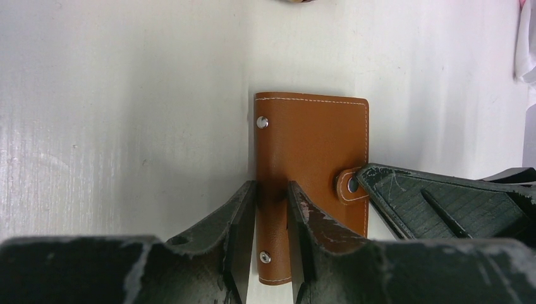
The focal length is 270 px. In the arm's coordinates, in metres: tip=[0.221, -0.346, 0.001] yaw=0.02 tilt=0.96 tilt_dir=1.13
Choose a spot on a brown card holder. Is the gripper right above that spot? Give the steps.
Brown card holder: pixel (311, 131)
Going straight down, the gripper lands at: (268, 186)
Gap right in the image: about 0.023 m
Gap up in the image: about 0.031 m
Image right, in the arm's axes = (cos(yaw), sin(yaw)) = (cos(0.02), sin(0.02)) = (1.000, 0.020)
Image up, in the arm's axes = (-sin(yaw), cos(yaw)) = (-0.020, 1.000)
Move = gap right * image right + gap up * image up = 0.023 * (1.000, 0.020) + 0.031 * (-0.020, 1.000) = (0.022, 0.031) m
New position = tip + move = (0.221, -0.346) + (0.022, 0.031) = (0.243, -0.315) m
Length of the move = sqrt(0.022^2 + 0.031^2) = 0.038 m
Lined up (within 0.02 m)? 0.038 >= 0.02, so no
